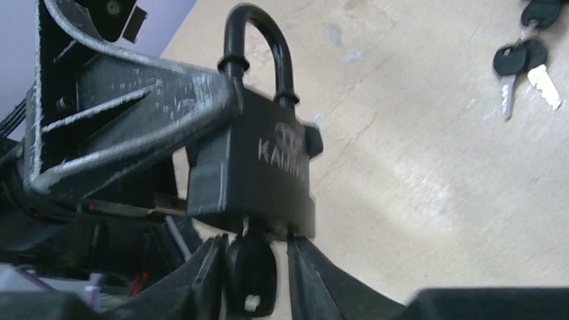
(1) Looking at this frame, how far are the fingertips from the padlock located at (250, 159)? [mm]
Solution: The padlock located at (250, 159) is 31 millimetres away.
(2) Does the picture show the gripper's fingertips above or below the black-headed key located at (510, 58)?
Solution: In the picture, the gripper's fingertips are below the black-headed key located at (510, 58).
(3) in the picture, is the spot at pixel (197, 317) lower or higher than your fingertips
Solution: The spot at pixel (197, 317) is lower in the picture.
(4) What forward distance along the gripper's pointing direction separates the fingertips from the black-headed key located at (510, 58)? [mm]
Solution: Around 158 millimetres to go.
